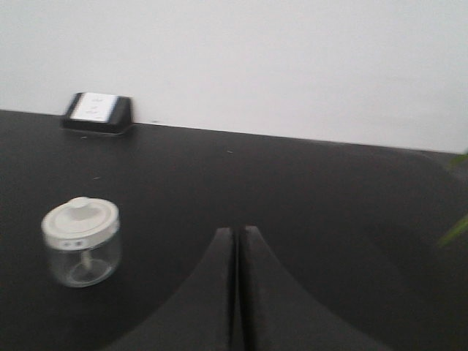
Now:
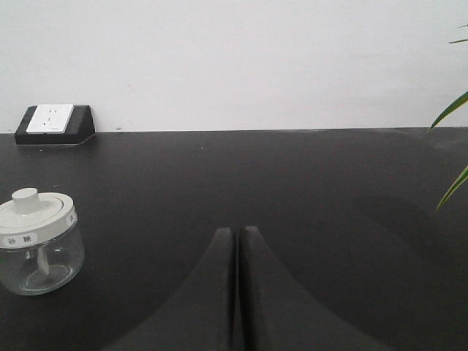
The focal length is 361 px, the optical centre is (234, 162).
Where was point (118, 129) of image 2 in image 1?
[155, 121]
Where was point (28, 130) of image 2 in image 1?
[75, 117]
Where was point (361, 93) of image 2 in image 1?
[390, 113]
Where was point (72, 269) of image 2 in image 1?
[110, 267]
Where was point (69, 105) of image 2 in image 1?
[113, 96]
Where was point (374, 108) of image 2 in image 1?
[401, 129]
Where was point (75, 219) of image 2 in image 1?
[118, 227]
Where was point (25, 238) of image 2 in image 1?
[77, 243]
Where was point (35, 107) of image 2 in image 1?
[82, 94]
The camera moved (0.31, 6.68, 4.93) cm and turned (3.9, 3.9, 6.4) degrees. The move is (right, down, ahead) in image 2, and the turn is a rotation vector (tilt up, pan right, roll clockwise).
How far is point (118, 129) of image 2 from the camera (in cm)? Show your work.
In image 1: (155, 121)
Lens distortion: small
Without the rotation = (155, 121) rotated by (-3.9, -3.9, -6.4) degrees = (127, 156)
Shift in y = 156 - 129 = 27 px
Pixels from centre = 156 - 162 = -6 px
Depth = (focal length × move down - pixels from centre × move ahead) / shift = (361 × 6.68 - (-6) × 4.93) / 27 = (2411.48 - (-29.58)) / 27 = 2441.06 / 27 = 90.4 cm
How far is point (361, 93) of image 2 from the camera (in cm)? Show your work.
In image 1: (390, 113)
Lens distortion: small
Without the rotation = (390, 113) rotated by (-3.9, -3.9, -6.4) degrees = (356, 124)
Shift in y = 124 - 93 = 31 px
Pixels from centre = 124 - 162 = -38 px
Depth = (focal length × move down - pixels from centre × move ahead) / shift = (361 × 6.68 - (-38) × 4.93) / 31 = (2411.48 - (-187.34)) / 31 = 2598.82 / 31 = 83.8 cm
